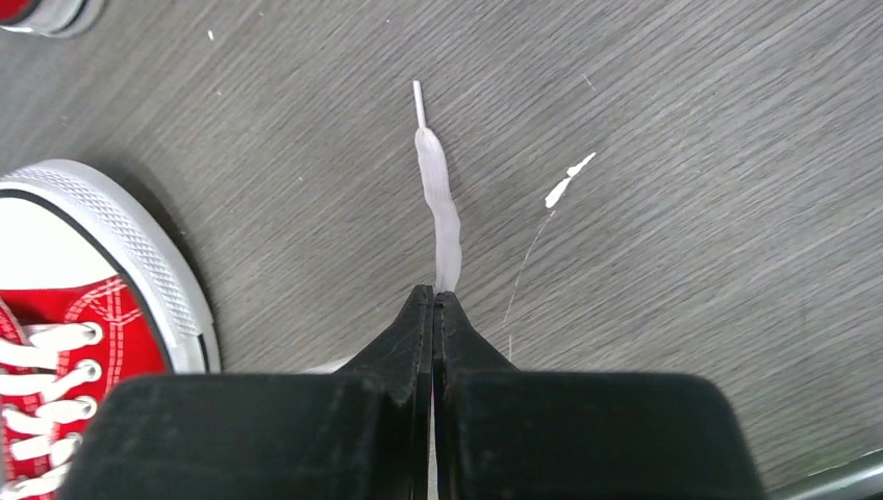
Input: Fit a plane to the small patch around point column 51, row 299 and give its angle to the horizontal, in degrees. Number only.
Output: 11
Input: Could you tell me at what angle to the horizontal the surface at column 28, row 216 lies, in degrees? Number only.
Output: 23
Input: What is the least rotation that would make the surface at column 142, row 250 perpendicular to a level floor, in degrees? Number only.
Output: 16
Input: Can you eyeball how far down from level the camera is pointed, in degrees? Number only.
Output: 73
